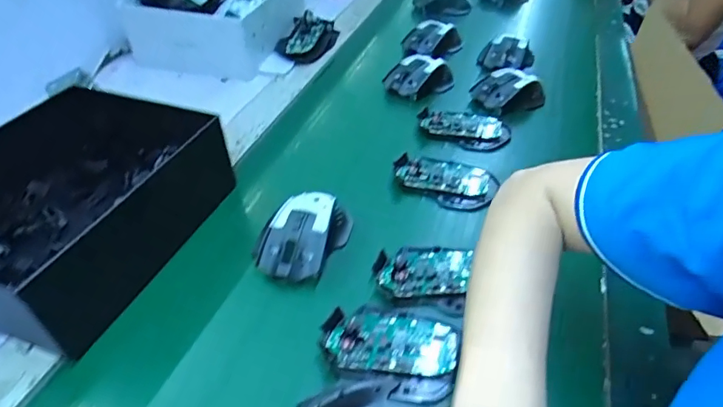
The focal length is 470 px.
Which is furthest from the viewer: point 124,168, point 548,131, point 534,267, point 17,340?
point 548,131

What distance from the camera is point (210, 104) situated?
71.8 centimetres

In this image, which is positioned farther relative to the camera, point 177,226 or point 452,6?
point 452,6

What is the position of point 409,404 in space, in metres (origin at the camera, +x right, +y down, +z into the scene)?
(0.035, 0.145, 0.336)

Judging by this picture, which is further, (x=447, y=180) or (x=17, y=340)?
(x=447, y=180)

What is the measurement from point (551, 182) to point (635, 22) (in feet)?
3.317

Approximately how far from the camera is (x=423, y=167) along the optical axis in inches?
20.69

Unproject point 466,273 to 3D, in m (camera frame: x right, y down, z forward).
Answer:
(0.094, 0.062, 0.416)

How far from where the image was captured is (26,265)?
0.410 m

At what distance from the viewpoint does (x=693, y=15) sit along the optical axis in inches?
37.45

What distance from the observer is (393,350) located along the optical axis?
36.2cm

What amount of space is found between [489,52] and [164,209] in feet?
1.677

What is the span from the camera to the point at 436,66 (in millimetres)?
653

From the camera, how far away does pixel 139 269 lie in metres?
0.477

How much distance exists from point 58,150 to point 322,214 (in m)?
0.296

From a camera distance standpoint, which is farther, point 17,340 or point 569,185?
point 17,340

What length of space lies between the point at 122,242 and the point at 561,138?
1.741ft

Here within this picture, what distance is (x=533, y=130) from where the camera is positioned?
0.609m

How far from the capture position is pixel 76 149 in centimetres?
52.2

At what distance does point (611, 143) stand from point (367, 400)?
1.502 ft

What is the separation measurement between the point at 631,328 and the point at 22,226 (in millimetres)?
548

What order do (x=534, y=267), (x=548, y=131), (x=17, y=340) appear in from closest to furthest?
(x=534, y=267) < (x=17, y=340) < (x=548, y=131)

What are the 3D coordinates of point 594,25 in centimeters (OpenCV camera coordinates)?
(42.7, -32.3, 84.7)
